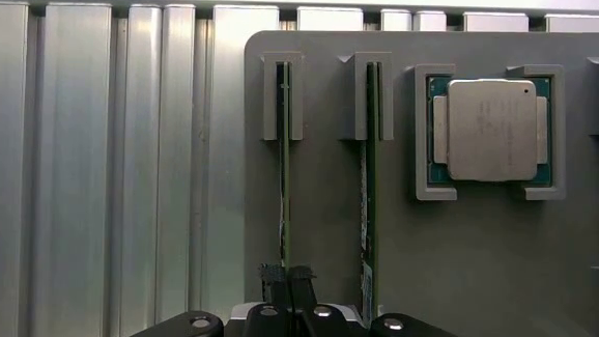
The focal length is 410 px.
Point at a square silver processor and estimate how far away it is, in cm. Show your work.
Pixel: (491, 113)
Edge pixels: (492, 80), (492, 180)
Apparent size = 180 − 80 = 100 px
Real size ≈ 4.2 cm
Distance = focal length × real size ÷ apparent size = 410 × 4.2 ÷ 100 = 17.2 cm
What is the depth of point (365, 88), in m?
0.163
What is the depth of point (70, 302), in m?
0.189
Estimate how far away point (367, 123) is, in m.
0.163
